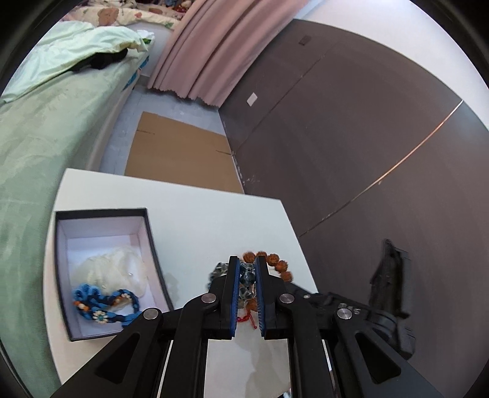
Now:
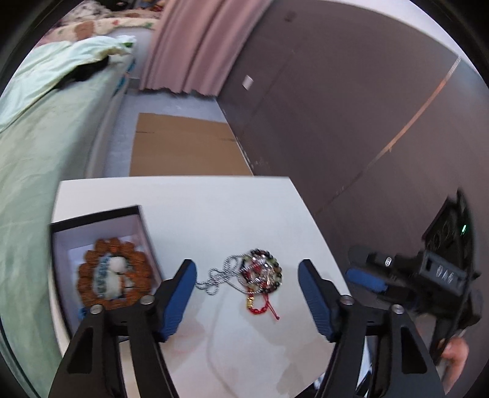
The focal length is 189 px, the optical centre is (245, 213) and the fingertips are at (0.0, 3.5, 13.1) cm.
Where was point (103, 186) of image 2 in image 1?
[108, 183]
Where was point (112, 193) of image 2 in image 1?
[116, 191]
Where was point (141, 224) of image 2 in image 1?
[146, 227]
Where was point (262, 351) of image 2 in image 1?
[232, 355]
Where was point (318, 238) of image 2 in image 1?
[301, 258]
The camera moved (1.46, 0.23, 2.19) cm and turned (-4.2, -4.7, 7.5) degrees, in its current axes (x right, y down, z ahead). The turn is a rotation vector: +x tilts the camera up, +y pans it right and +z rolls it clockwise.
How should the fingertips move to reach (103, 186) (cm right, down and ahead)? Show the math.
Match in image 1: (108, 183)
Lens distortion: too large to triangulate
Estimated depth ~ 20.7 cm
Right of the camera ~ -19.9 cm
Down from the camera ~ -3.7 cm
From the fingertips = (right, down, depth) - fingertips = (-19.9, -3.7, 20.7) - (0.0, 3.5, 13.1) = (-19.9, -7.2, 7.6) cm
Would the fingertips close on that exact spot? no
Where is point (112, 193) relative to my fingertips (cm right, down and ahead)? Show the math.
Match in image 1: (116, 191)
Lens distortion: too large to triangulate
Estimated depth ~ 21.1 cm
Right of the camera ~ -18.3 cm
Down from the camera ~ -2.7 cm
From the fingertips = (right, down, depth) - fingertips = (-18.3, -2.7, 21.1) - (0.0, 3.5, 13.1) = (-18.3, -6.2, 8.0) cm
Would the fingertips close on that exact spot? no
